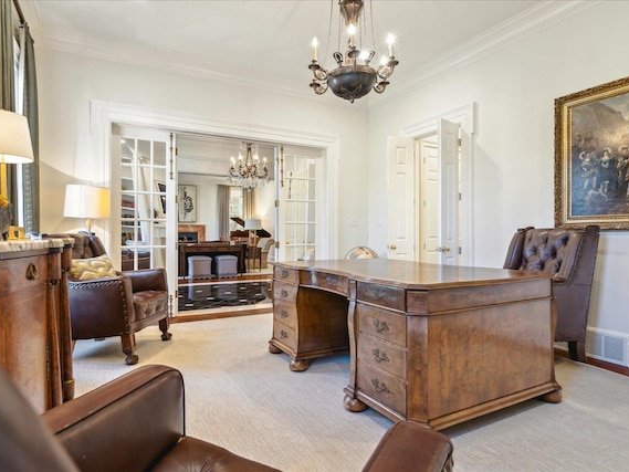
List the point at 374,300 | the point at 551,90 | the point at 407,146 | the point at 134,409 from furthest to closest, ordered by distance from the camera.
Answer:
the point at 407,146 > the point at 551,90 > the point at 374,300 > the point at 134,409

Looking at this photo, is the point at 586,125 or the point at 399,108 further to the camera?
the point at 399,108

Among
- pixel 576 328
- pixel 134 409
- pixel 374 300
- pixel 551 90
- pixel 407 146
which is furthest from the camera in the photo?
pixel 407 146

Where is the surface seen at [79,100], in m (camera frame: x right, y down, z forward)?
(-2.48, -1.43, 3.80)

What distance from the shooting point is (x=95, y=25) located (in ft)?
11.7

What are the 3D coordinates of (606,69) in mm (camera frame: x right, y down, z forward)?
(2334, -1336, 2962)

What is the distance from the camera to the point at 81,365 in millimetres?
2734

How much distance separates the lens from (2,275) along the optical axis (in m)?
1.16

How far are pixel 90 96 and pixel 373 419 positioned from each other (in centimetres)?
412

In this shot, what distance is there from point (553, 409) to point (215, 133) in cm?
419

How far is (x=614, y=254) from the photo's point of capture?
9.61 ft

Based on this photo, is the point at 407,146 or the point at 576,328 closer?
the point at 576,328

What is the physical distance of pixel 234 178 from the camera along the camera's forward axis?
26.3ft

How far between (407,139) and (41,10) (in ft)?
13.3

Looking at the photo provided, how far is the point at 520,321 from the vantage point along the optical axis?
6.54 ft

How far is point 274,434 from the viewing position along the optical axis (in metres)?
1.83

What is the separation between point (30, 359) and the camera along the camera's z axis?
1.40 m

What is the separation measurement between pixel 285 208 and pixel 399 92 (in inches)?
87.8

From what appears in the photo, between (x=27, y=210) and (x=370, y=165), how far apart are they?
4254 millimetres

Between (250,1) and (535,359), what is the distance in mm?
3494

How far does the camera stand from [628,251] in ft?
9.34

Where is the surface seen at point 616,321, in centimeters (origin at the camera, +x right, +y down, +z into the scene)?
(237, 67, 291)

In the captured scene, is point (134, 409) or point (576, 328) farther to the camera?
point (576, 328)
